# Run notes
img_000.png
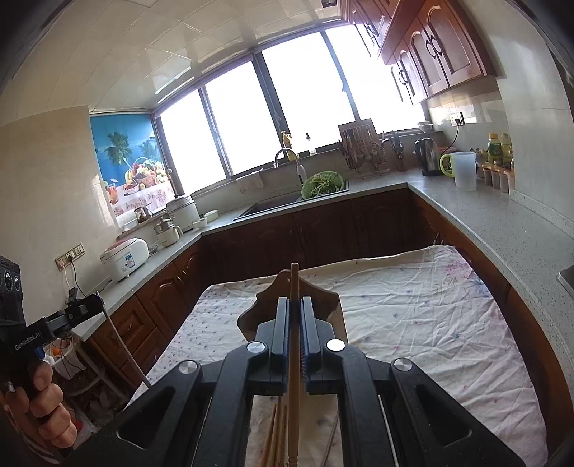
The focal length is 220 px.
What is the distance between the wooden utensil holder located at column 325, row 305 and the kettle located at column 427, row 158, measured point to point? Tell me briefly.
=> I get 120.1 cm.
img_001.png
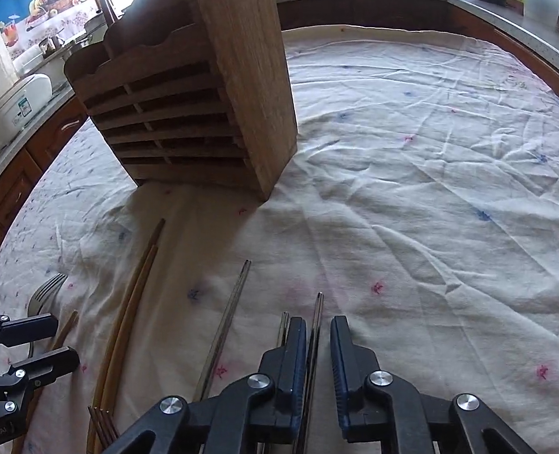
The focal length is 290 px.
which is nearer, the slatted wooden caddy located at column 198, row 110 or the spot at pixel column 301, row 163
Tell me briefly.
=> The slatted wooden caddy located at column 198, row 110 is closer.
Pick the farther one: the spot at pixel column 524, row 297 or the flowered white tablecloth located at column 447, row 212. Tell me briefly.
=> The flowered white tablecloth located at column 447, row 212 is farther.
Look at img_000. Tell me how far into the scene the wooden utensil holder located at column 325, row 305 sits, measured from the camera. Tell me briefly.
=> 30.6 cm or so.
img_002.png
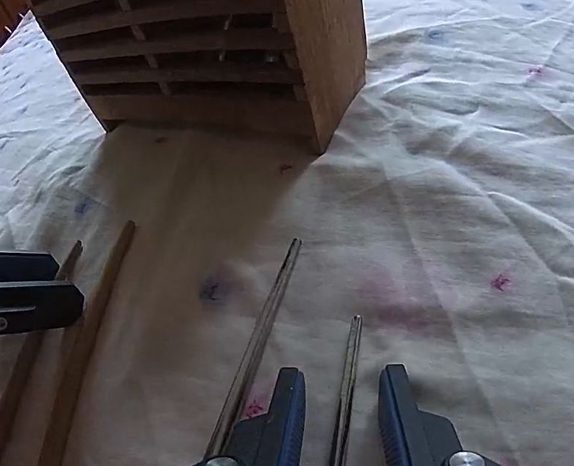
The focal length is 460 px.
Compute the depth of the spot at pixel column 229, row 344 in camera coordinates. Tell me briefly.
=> About 14.2 cm from the camera.
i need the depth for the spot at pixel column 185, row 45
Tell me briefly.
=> Roughly 16.9 cm.
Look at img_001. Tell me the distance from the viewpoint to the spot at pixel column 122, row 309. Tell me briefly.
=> Estimated at 15.4 cm.
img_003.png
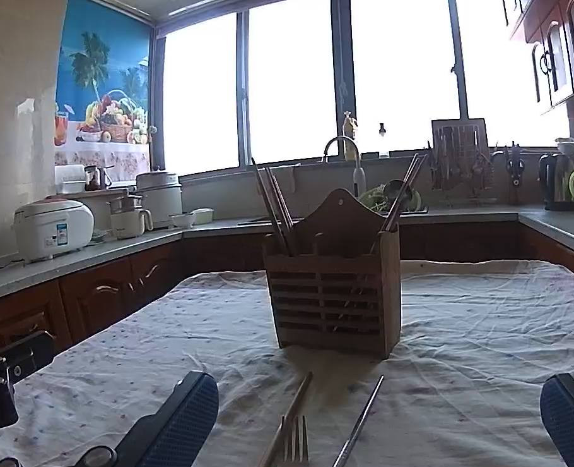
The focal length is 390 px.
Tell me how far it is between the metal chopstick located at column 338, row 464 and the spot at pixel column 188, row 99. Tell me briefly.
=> Best guess: 264.6 cm.
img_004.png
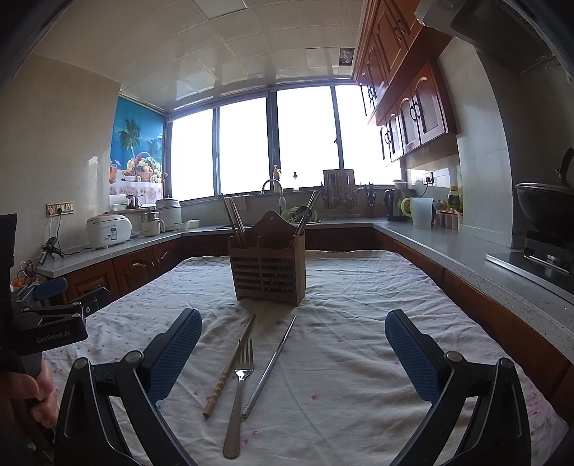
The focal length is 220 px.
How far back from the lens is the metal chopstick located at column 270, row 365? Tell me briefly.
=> 24.9 cm, roughly.
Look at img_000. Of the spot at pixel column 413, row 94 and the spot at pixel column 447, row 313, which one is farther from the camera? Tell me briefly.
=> The spot at pixel column 413, row 94, by depth.
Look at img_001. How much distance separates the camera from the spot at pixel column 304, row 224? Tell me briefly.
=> Depth: 16.2 cm.
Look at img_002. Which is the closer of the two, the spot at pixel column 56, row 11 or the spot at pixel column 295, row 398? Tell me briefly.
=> The spot at pixel column 295, row 398, it seems.
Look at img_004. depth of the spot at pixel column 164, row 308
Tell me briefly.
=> About 41.0 cm from the camera.
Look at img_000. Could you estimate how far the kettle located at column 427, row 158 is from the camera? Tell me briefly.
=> Close to 103.7 cm.
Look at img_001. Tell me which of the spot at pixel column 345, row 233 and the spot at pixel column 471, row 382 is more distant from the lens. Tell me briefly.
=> The spot at pixel column 345, row 233 is further away.
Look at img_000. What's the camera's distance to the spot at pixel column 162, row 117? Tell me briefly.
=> About 192.5 cm from the camera.
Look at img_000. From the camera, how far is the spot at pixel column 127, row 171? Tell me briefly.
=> Around 157.8 cm.
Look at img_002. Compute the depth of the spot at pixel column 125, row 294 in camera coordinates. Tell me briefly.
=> Somewhere near 16.5 cm.
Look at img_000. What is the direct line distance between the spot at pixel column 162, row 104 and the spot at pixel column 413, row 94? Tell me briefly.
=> The distance is about 248.3 cm.
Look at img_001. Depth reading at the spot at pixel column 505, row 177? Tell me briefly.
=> Depth: 14.7 cm.
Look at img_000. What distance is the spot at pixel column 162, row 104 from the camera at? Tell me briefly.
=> Somewhere near 180.8 cm.
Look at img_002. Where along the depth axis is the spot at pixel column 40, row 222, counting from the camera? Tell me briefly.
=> The spot at pixel column 40, row 222 sits about 20.9 cm away.
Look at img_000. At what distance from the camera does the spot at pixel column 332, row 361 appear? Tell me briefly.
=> It's roughly 7.3 cm from the lens.
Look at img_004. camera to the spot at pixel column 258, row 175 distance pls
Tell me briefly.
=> The camera is 220.2 cm from the spot at pixel column 258, row 175.
